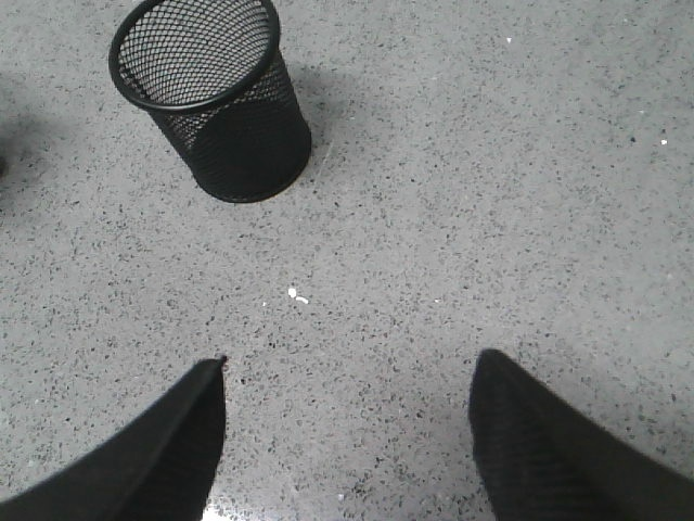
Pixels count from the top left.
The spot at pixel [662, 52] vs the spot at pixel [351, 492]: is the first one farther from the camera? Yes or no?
yes
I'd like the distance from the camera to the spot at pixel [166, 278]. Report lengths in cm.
The spot at pixel [166, 278] sits about 32.4cm away.
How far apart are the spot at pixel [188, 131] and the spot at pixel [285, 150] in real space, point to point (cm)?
Roughly 6.2cm.
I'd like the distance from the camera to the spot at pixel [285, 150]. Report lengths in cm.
Looks like 31.7cm.
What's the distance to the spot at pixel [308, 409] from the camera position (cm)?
The spot at pixel [308, 409] sits about 28.0cm away.
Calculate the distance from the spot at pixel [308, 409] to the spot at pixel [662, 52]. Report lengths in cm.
Close to 31.4cm.
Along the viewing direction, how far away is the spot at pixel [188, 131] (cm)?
The depth is 27.5cm.
